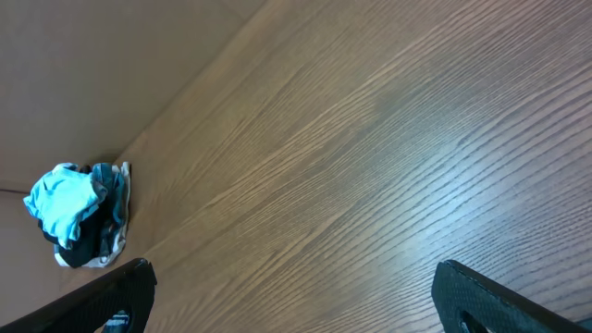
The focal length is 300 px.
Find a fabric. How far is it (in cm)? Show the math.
Location: (65, 199)
Edge pixels: (43, 226), (88, 175)
Apparent size = sqrt((88 - 43)^2 + (226 - 175)^2) = 68 px
Real size ≈ 16.5 cm
Depth = focal length * real size / apparent size = 300 * 16.5 / 68 = 72.8 cm
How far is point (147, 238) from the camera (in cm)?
70.8
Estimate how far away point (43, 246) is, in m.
0.954
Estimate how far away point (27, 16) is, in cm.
57.3
